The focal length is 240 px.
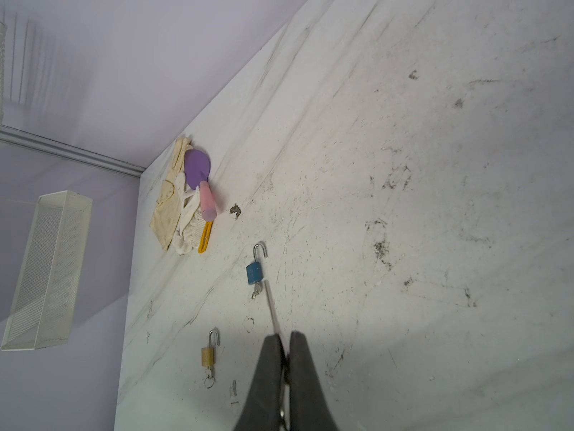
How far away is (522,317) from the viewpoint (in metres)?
0.171

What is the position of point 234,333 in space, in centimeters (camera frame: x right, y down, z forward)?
(-7.9, 16.5, 36.6)

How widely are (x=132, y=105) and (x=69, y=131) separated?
0.236 meters

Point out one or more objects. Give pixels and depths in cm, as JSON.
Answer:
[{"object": "brass padlock", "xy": [208, 355], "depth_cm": 38.6}, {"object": "thin metal key", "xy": [272, 305], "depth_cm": 32.4}, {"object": "blue padlock", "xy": [253, 272], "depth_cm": 34.4}]

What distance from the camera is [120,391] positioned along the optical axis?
2.048ft

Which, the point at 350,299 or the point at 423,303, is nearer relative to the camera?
the point at 423,303

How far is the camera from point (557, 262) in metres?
0.164

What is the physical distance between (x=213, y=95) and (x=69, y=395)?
0.784 m

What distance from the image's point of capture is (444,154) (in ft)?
0.714

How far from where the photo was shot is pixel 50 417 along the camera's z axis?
1.883ft

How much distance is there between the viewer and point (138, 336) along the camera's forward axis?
23.94 inches

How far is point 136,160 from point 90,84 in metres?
0.306

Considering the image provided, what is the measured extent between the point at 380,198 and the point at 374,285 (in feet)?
0.269

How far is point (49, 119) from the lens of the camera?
60.5 centimetres

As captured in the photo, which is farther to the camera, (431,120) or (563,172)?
(431,120)

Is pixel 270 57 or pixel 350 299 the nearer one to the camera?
pixel 350 299

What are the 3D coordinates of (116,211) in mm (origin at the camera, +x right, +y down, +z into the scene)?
(-554, -15, 769)

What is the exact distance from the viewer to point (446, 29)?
23.2cm
